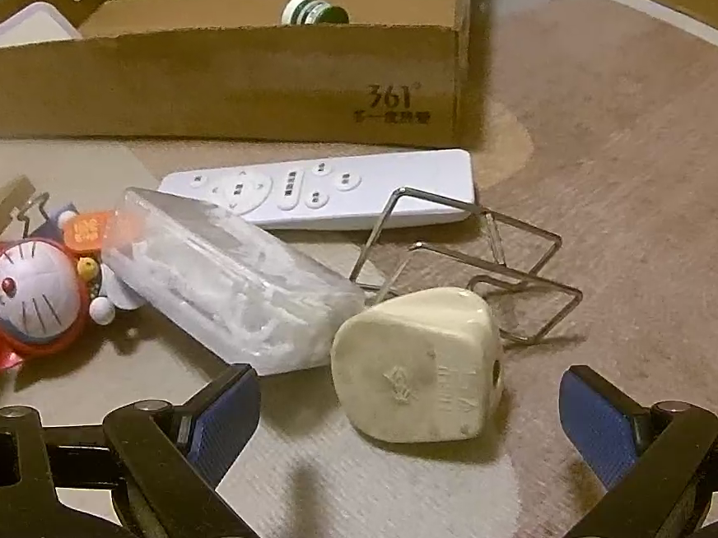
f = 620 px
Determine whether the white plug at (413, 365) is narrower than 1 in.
no

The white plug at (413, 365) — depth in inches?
7.0 in

